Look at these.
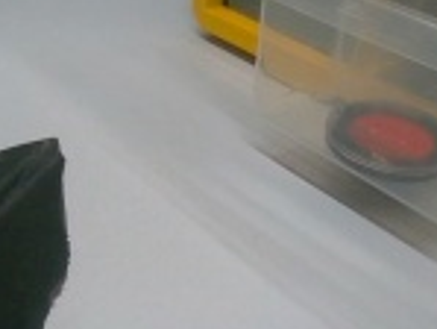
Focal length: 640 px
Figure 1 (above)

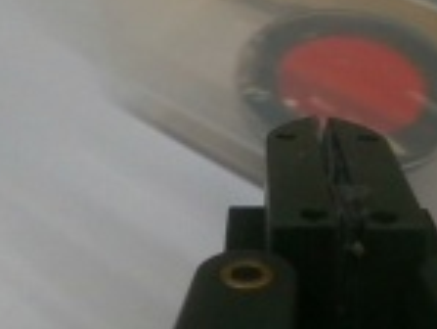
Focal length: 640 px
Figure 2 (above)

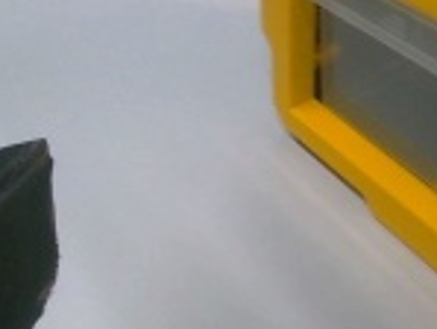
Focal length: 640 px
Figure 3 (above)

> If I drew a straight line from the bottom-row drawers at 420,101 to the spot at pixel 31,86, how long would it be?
about 24.1 cm
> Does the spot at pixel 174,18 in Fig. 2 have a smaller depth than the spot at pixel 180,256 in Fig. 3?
yes
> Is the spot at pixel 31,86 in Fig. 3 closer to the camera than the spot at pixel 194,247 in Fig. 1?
no
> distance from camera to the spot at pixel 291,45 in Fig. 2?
about 13.6 cm
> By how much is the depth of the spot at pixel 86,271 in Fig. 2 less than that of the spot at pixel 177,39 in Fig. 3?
24.9 cm
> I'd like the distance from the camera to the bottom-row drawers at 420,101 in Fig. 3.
about 24.7 cm
